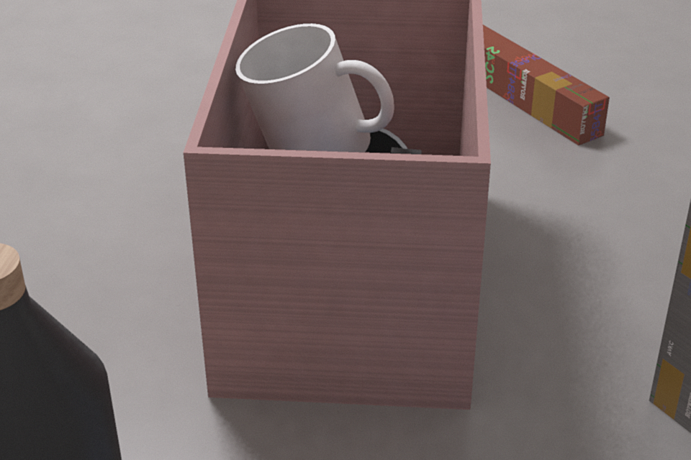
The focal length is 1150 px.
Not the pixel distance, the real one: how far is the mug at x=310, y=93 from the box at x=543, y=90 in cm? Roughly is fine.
approximately 41 cm
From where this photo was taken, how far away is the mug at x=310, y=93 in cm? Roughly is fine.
approximately 85 cm
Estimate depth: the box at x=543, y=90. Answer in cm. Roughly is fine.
approximately 119 cm
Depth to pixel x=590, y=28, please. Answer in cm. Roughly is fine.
approximately 140 cm
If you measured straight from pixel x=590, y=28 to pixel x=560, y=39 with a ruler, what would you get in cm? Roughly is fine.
approximately 5 cm
